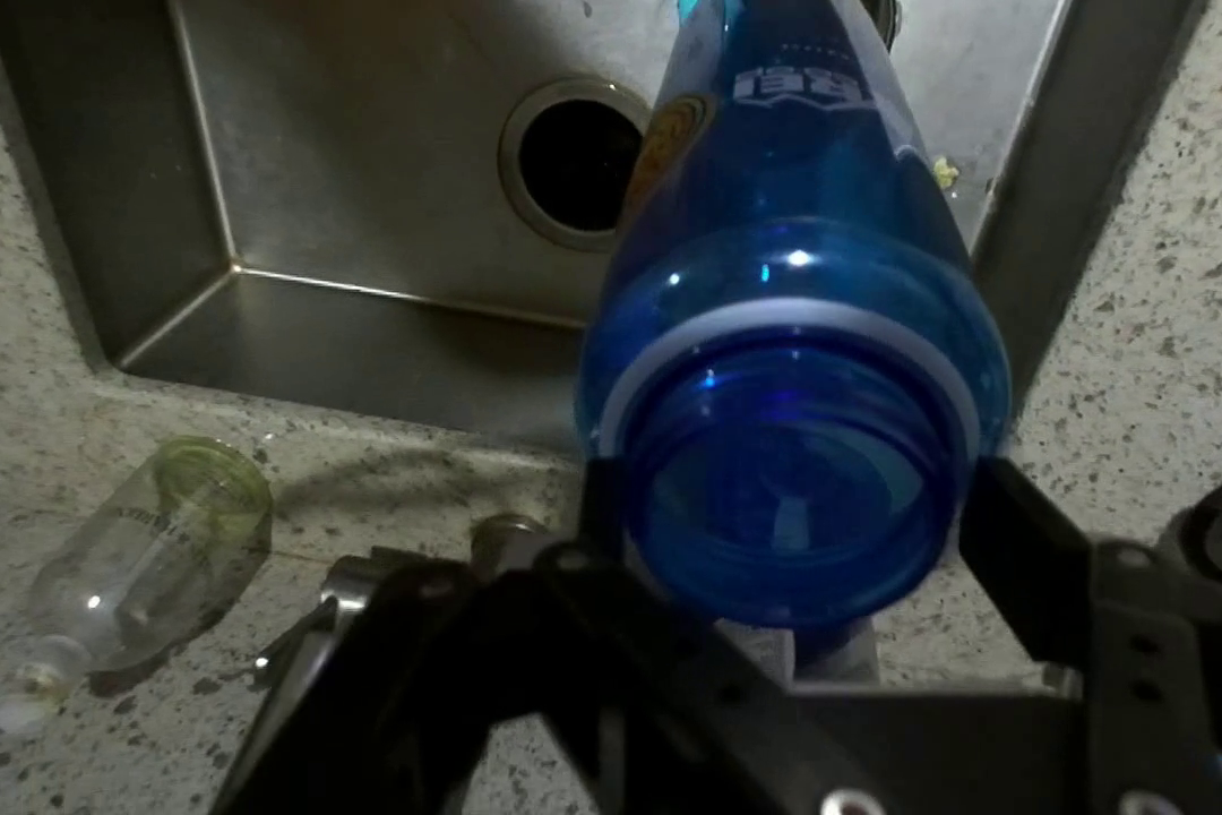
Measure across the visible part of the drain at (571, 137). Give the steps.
Real size: about 10.8 cm
Edge pixels: (543, 236), (589, 78)
Apparent size = sqrt((589 - 543)^2 + (236 - 78)^2) = 165 px
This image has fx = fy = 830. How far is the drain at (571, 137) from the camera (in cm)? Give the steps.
Distance from the camera = focal length * real size / apparent size = 830 * 10.8 / 165 = 54.3 cm
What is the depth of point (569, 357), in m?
0.575
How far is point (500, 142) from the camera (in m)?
0.537
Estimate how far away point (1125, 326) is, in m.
0.382
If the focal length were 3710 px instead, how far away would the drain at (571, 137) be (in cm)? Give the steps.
Distance from the camera = focal length * real size / apparent size = 3710 * 10.8 / 165 = 242.8 cm
